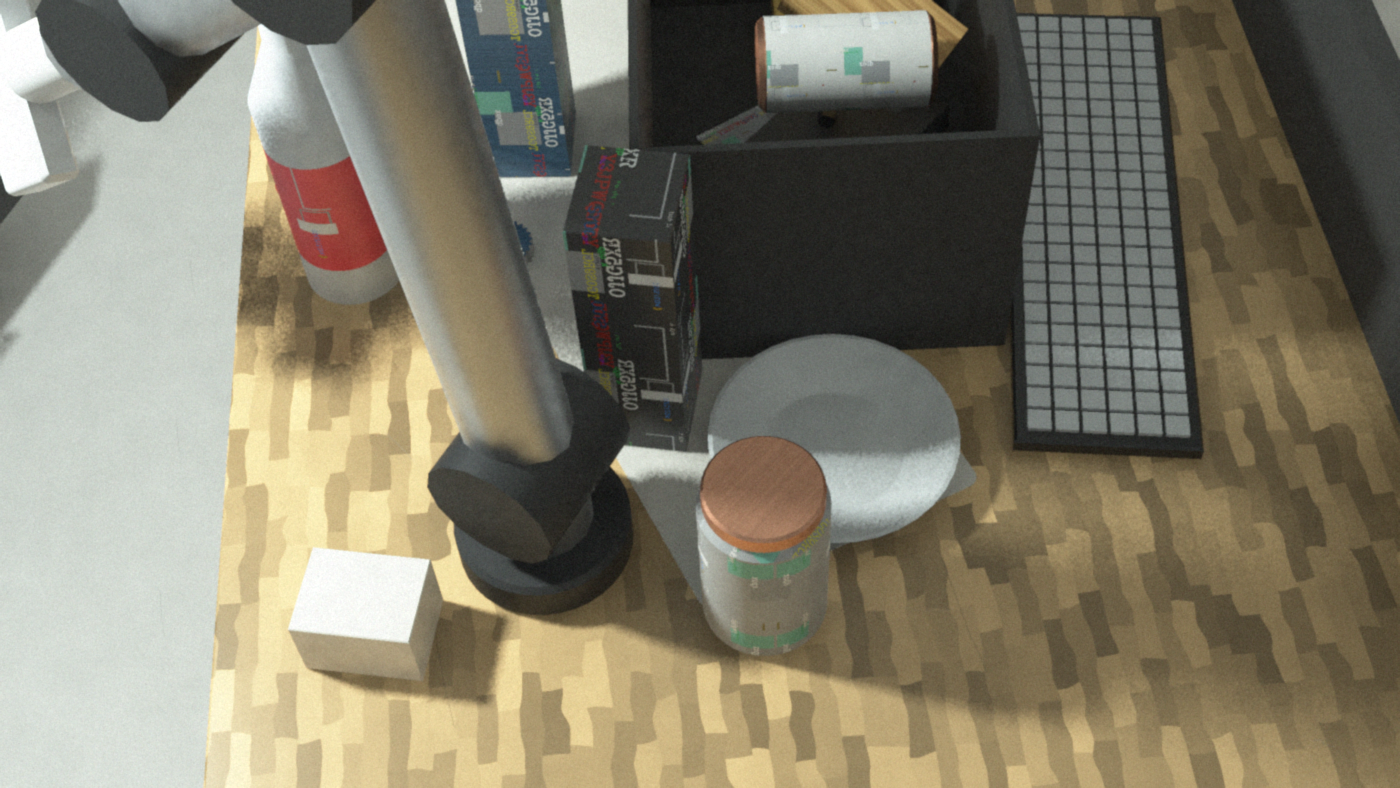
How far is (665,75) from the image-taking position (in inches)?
57.84

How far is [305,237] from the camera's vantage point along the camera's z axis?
4.230ft

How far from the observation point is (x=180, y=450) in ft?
7.281

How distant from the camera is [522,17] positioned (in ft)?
4.180

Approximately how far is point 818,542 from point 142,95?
472 mm

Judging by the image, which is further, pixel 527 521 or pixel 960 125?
pixel 960 125

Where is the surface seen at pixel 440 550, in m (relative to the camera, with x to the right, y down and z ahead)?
(-0.178, 0.107, 1.217)

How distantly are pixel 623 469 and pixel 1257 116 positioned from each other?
59.8 centimetres

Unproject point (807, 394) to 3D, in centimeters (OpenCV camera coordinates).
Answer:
(7.7, 0.0, 127.5)

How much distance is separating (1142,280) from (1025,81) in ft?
0.758

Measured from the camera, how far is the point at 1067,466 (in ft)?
4.060

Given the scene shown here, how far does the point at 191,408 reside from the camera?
2256 millimetres

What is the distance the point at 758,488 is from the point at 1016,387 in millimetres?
281

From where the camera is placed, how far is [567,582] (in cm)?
115.9

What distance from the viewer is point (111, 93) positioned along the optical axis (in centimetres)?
103.4

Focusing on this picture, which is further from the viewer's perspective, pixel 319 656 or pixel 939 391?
pixel 939 391

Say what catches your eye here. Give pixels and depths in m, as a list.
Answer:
- can (846,61): 1.204 m
